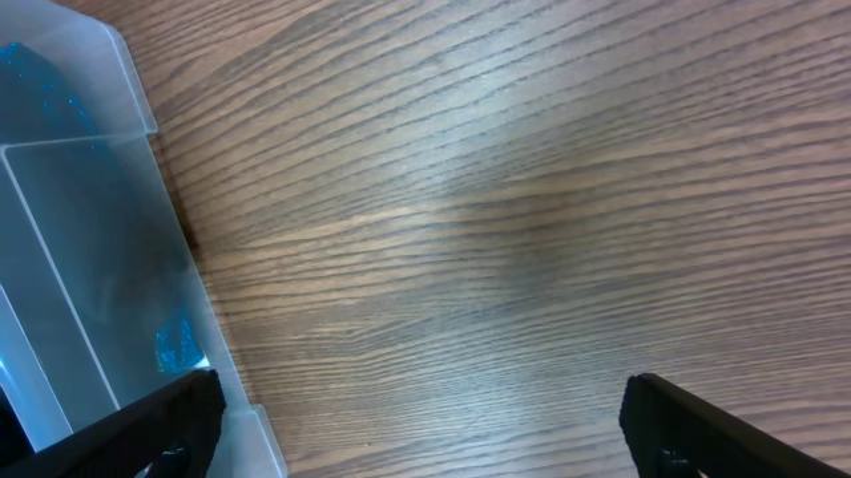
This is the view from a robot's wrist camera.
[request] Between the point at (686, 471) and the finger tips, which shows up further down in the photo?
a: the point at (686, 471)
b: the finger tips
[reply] a
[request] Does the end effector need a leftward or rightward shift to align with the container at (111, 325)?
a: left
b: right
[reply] a
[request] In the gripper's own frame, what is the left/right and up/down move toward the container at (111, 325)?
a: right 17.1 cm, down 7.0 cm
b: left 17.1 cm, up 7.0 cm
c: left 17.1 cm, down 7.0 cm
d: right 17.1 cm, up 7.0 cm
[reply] c
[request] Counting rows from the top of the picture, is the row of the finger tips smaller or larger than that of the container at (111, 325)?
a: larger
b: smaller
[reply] a
